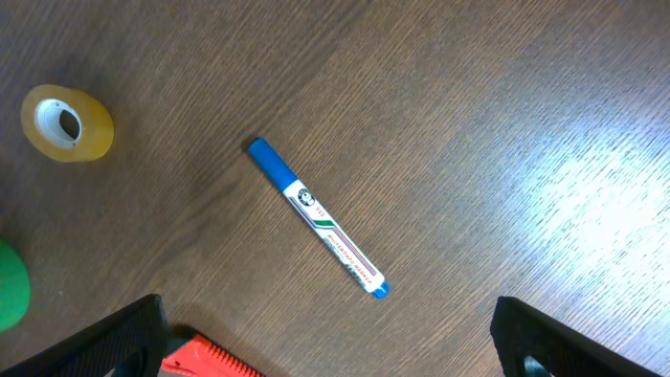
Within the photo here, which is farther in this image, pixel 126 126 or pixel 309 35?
pixel 126 126

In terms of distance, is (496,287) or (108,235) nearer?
(496,287)

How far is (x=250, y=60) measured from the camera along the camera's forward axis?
24.0 cm

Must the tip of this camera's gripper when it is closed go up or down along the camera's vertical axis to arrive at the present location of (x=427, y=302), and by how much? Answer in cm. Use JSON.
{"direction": "down", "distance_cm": 4.9}

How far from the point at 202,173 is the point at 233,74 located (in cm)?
7.5

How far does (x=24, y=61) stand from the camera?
258 mm

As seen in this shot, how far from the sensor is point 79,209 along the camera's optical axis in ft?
0.88

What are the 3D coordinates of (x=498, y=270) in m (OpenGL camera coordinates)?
(0.118, -0.059, -0.239)

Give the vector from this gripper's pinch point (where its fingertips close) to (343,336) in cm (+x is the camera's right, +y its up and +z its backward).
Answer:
(0.9, -7.8, -16.1)

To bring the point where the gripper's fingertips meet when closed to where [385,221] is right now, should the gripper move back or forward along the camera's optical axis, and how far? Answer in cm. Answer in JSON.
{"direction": "forward", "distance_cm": 14.8}

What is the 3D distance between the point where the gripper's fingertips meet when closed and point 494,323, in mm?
46

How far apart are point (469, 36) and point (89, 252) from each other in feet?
1.07

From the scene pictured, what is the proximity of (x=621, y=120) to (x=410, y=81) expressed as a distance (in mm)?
139

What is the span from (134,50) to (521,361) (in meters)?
0.29

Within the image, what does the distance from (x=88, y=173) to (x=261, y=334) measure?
0.18m

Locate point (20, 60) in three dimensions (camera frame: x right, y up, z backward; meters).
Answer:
(-0.238, 0.097, -0.258)

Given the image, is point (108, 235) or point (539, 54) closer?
point (539, 54)

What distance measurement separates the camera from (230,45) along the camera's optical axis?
0.24 meters

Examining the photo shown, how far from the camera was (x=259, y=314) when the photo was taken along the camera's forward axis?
0.856 feet

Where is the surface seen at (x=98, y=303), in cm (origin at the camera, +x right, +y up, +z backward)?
(-19.0, -9.4, -27.4)

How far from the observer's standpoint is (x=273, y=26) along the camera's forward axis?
23.6 centimetres

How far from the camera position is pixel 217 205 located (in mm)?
254

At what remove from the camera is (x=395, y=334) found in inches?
9.92

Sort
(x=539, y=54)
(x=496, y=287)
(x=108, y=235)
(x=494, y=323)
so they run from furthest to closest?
(x=108, y=235) → (x=496, y=287) → (x=539, y=54) → (x=494, y=323)

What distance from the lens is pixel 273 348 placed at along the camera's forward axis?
263 mm

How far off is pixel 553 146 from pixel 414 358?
180 mm

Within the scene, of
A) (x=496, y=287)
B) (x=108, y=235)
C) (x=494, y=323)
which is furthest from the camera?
(x=108, y=235)
